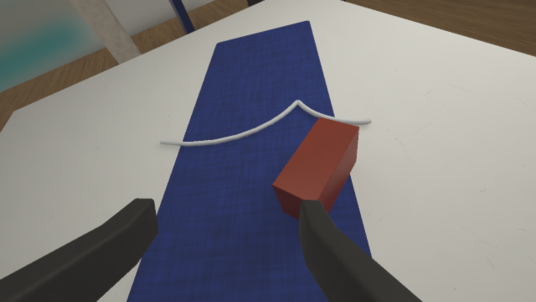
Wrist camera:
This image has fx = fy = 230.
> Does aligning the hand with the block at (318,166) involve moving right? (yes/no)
Yes
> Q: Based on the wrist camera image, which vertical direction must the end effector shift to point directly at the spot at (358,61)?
Up
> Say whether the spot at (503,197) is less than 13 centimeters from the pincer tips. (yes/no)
No
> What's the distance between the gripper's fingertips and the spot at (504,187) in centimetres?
Approx. 24.8 centimeters
